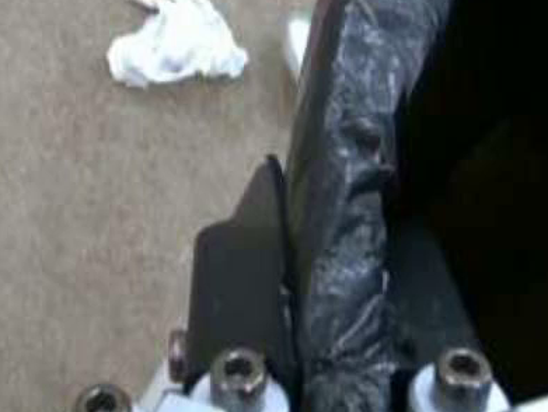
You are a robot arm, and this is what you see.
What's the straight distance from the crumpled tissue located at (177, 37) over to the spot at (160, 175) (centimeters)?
9.5 centimetres.
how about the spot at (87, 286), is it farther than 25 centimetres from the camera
Yes.
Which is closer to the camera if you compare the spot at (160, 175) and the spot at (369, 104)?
The spot at (369, 104).
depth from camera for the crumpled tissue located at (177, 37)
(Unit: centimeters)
54.6 centimetres.
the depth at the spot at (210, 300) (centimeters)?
10.2 centimetres.
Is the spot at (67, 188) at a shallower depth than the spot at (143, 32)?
Yes.
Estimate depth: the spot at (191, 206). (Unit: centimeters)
50.2 centimetres.
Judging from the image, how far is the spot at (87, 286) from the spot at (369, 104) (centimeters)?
36.8 centimetres.
